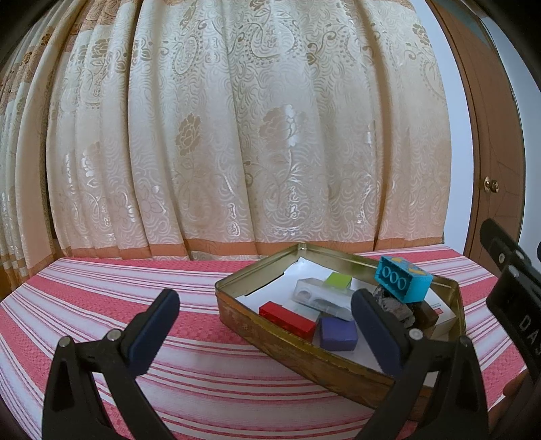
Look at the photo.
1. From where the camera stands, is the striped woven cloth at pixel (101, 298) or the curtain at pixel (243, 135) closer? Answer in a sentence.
The nearer to the camera, of the striped woven cloth at pixel (101, 298) and the curtain at pixel (243, 135), is the striped woven cloth.
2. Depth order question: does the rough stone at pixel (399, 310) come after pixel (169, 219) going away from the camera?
no
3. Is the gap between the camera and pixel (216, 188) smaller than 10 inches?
no
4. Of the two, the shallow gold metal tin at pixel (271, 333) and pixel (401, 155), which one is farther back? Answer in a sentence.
In terms of distance to the camera, between the shallow gold metal tin at pixel (271, 333) and pixel (401, 155) the larger belongs to pixel (401, 155).
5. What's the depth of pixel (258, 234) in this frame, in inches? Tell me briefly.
The camera is separated from pixel (258, 234) by 17 inches.
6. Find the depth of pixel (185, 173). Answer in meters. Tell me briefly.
The distance from the camera to pixel (185, 173) is 0.40 meters.
